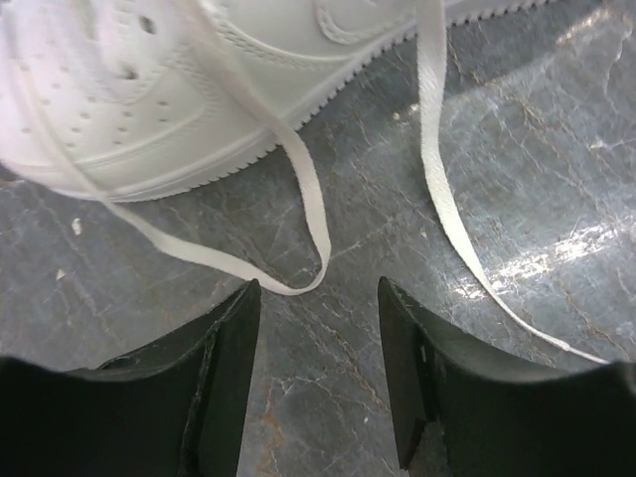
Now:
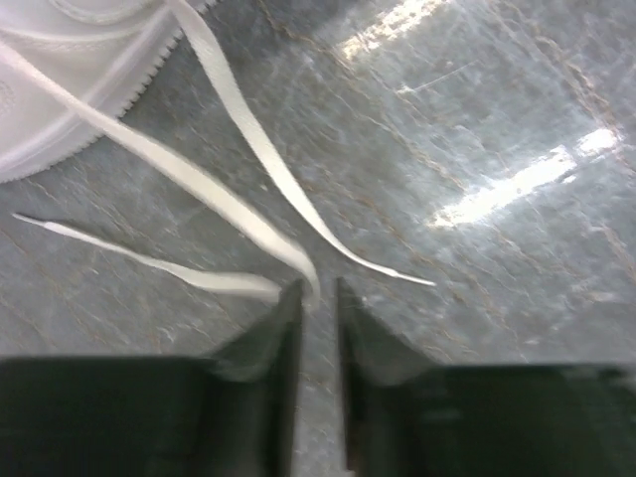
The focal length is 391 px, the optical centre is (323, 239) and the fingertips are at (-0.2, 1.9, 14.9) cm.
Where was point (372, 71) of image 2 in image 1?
[563, 122]
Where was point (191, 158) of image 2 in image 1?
[345, 195]
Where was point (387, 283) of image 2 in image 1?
[552, 355]
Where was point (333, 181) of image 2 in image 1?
[503, 234]
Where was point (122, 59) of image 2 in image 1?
[323, 84]
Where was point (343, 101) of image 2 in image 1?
[526, 151]
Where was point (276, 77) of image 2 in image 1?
[456, 120]
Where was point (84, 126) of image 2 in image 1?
[256, 147]
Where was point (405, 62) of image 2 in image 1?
[603, 116]
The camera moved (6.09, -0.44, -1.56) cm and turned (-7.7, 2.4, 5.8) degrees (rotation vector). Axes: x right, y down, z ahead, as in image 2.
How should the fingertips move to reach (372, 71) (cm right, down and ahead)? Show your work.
Match in image 1: (563, 122)
Lens distortion: small
Corrected for the turn = (563, 122) rotated by (7.7, -2.4, -5.8) degrees = (537, 42)
Disparity in x = 537 - 372 = 165 px
Pixels from centre = 537 - 323 = 214 px
Depth = (focal length * move right - pixels from centre * move ahead) / disparity = (391 * 6.09 - 214 * (-1.56)) / 165 = (2381.19 - (-333.84)) / 165 = 2715.03 / 165 = 16.5 cm
Right of the camera = (x - centre x) * depth / focal length = (372 - 323) * 16.5 / 391 = 2.1 cm
Down from the camera = (y - centre y) * depth / focal length = (71 - 239) * 16.5 / 391 = -7.1 cm
Offset = (right, down, depth) - fingertips = (2.1, -7.1, 16.5) - (-0.2, 1.9, 14.9) = (2.3, -9.0, 1.6) cm
Between the fingers? no
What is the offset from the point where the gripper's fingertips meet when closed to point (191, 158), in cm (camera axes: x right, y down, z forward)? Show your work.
Match in image 1: (345, 195)
Lens distortion: small
Corrected for the turn = (345, 195) rotated by (7.7, -2.4, -5.8) degrees = (322, 140)
Disparity in x = 322 - 191 = 131 px
Pixels from centre = 322 - 323 = -1 px
Depth = (focal length * move right - pixels from centre * move ahead) / disparity = (391 * 6.09 - (-1) * (-1.56)) / 131 = (2381.19 - 1.56) / 131 = 2379.63 / 131 = 18.2 cm
Right of the camera = (x - centre x) * depth / focal length = (191 - 323) * 18.2 / 391 = -6.1 cm
Down from the camera = (y - centre y) * depth / focal length = (158 - 239) * 18.2 / 391 = -3.8 cm
Offset = (right, down, depth) - fingertips = (-6.1, -3.8, 18.2) - (-0.2, 1.9, 14.9) = (-5.9, -5.7, 3.3) cm
Between the fingers? no
